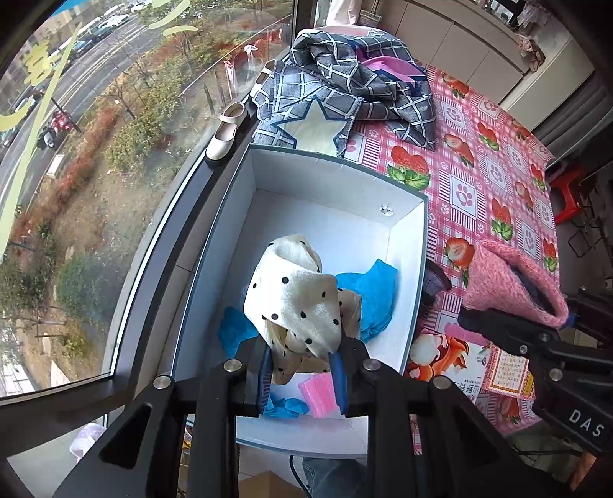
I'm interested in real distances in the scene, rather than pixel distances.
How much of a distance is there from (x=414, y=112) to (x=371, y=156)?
0.411 ft

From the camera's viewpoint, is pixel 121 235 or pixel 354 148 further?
pixel 121 235

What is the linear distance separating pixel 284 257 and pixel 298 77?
0.408 m

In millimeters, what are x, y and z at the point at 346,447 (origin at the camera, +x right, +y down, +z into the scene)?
(46, 185, 177)

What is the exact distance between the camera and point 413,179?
33.6 cm

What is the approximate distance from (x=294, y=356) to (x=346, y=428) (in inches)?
8.63

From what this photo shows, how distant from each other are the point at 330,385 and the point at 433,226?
0.275 meters

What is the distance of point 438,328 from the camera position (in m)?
0.291

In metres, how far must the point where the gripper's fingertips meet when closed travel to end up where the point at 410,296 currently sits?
0.136

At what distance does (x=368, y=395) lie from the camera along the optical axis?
6.6 centimetres

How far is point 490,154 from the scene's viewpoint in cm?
38.2

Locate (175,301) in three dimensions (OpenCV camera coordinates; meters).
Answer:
(-0.416, 0.134, 0.696)

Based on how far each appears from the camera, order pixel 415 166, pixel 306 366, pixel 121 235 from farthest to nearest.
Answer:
1. pixel 121 235
2. pixel 415 166
3. pixel 306 366

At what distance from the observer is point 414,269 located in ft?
0.721

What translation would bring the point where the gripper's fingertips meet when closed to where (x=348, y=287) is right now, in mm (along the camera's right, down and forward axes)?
(51, -6, 116)

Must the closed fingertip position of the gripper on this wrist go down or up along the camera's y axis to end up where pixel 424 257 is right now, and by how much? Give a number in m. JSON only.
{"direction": "up", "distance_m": 0.039}

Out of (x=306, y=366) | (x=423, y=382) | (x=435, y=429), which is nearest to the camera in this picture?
(x=435, y=429)

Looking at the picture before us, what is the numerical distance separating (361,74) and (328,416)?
518 millimetres

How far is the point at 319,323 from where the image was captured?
0.080 meters

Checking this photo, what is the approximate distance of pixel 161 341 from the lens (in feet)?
2.168

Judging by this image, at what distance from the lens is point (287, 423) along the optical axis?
0.712ft

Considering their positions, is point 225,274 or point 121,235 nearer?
point 225,274

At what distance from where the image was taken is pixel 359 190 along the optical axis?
258 mm

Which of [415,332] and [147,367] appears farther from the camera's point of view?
[147,367]

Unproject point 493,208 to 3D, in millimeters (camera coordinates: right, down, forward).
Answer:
(386, -105, 346)

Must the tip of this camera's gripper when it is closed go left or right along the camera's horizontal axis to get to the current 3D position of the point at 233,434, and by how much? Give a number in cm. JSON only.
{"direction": "left", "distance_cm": 1.8}

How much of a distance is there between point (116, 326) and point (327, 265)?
73.9 centimetres
